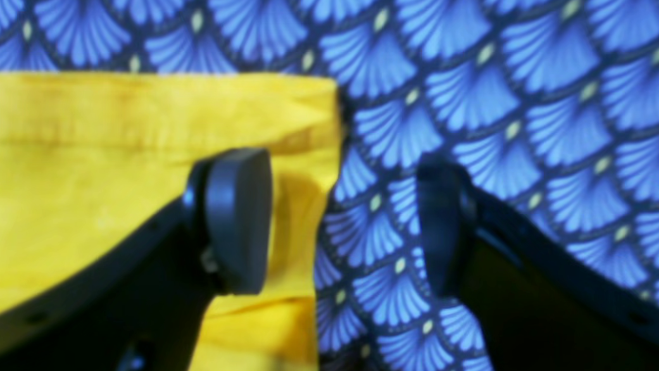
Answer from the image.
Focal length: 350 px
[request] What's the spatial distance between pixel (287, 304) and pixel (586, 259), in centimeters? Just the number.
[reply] 11.6
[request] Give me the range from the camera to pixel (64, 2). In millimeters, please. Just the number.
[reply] 119
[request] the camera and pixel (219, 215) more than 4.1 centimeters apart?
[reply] yes
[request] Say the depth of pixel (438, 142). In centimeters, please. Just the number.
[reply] 12.2
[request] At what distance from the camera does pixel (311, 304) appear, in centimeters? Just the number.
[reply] 13.2
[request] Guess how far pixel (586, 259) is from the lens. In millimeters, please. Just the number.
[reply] 128
